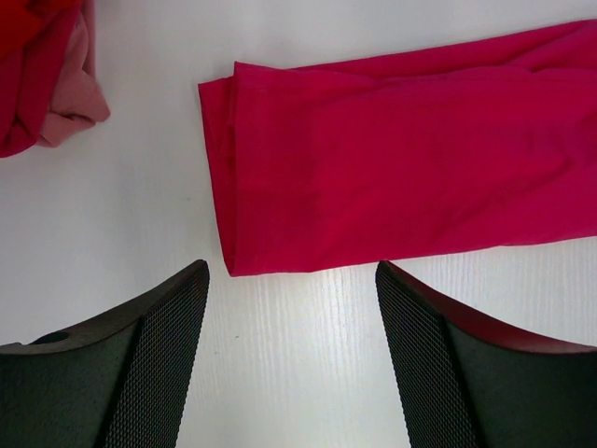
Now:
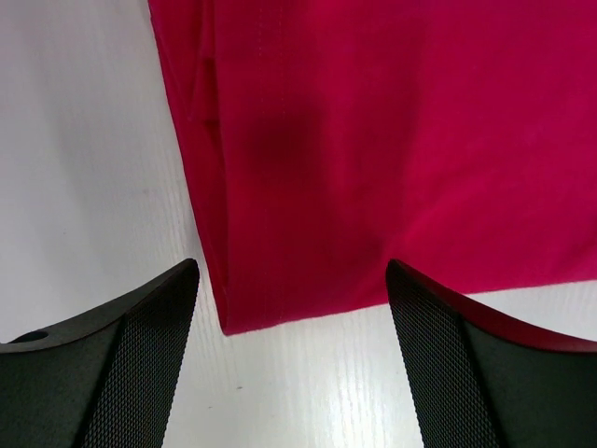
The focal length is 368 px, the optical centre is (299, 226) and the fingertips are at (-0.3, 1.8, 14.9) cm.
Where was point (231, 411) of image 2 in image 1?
[231, 356]
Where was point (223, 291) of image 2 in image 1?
[232, 257]
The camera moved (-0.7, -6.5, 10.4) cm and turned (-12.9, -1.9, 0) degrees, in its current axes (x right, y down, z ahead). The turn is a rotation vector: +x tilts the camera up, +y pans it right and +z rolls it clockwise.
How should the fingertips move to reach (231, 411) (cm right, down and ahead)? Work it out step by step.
Match in image 1: (231, 356)
Lens distortion: small
Corrected for the turn = (231, 356) rotated by (12.9, 1.9, 0) degrees = (247, 268)
Parallax in y = 268 - 411 = -143 px
Pixels from centre = 268 - 226 = 42 px
Depth = (focal length * move down - pixels from centre * move ahead) / parallax = (368 * (-6.5) - 42 * 10.4) / (-143) = (-2392 - 436.8) / (-143) = -2828.8 / (-143) = 19.8 cm
Right of the camera ~ -3.7 cm
Down from the camera ~ 10.1 cm
From the fingertips = (right, down, depth) - fingertips = (-3.7, 10.1, 19.8) - (-0.3, 1.8, 14.9) = (-3.4, 8.3, 4.9) cm
Is that point where the fingertips would close? no
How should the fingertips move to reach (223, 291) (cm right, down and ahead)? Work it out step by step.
Match in image 1: (232, 257)
Lens distortion: small
Corrected for the turn = (232, 257) rotated by (12.9, 1.9, 0) degrees = (244, 174)
Parallax in y = 174 - 291 = -117 px
Pixels from centre = 174 - 226 = -52 px
Depth = (focal length * move down - pixels from centre * move ahead) / parallax = (368 * (-6.5) - (-52) * 10.4) / (-117) = (-2392 - (-540.8)) / (-117) = -1851.2 / (-117) = 15.8 cm
Right of the camera = (x - centre x) * depth / focal length = (223 - 299) * 15.8 / 368 = -3.3 cm
Down from the camera = (y - centre y) * depth / focal length = (291 - 226) * 15.8 / 368 = 2.8 cm
From the fingertips = (right, down, depth) - fingertips = (-3.3, 2.8, 15.8) - (-0.3, 1.8, 14.9) = (-3.0, 1.0, 0.9) cm
Is that point where the fingertips would close? maybe
